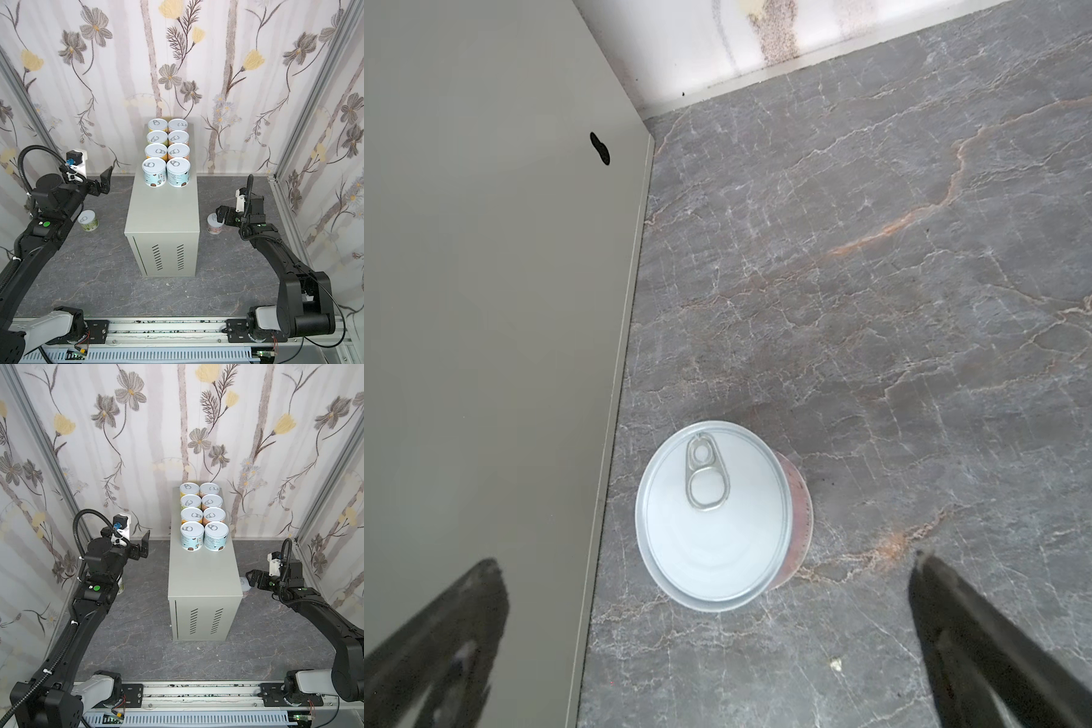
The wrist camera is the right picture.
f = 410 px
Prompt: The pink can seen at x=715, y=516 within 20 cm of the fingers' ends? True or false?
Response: true

